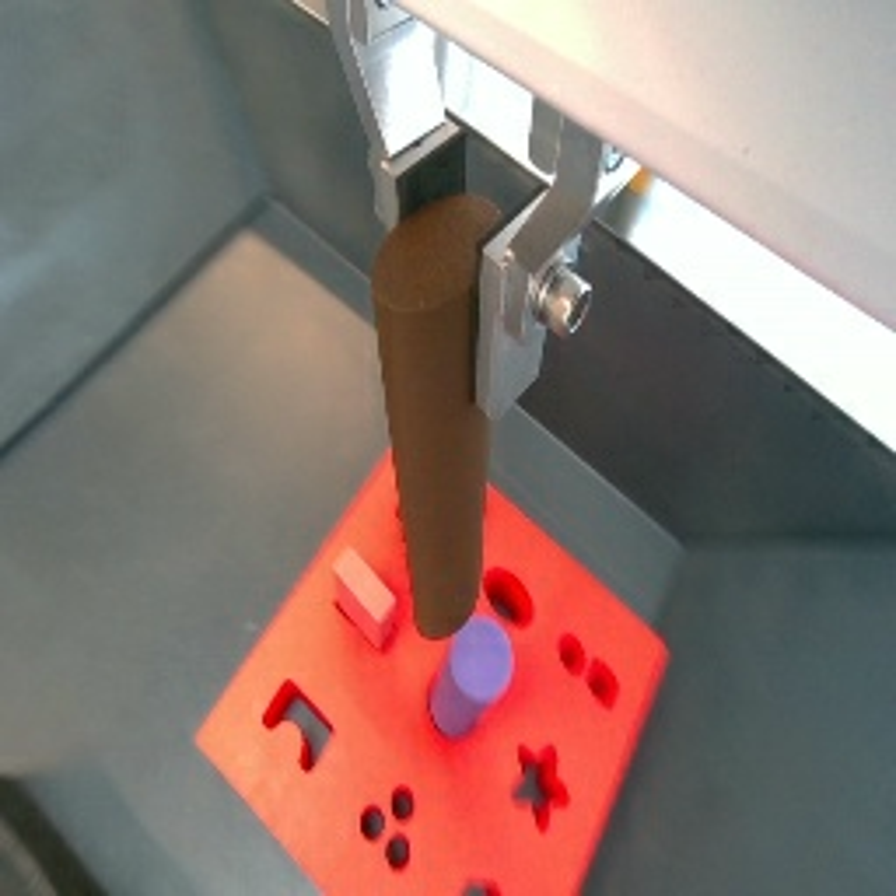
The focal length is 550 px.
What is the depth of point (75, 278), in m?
0.466
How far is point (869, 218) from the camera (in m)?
0.059
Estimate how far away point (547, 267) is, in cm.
11.1
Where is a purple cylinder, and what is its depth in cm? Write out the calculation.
Position in the image: (477, 670)
Opposite edges: (441, 666), (502, 692)
Size in pixels = √((502 − 441)² + (692 − 666)²) = 66 px
Physical size ≈ 3.2 cm
Depth = focal length × physical size ÷ size in pixels = 550 × 3.2 ÷ 66 = 26.7 cm
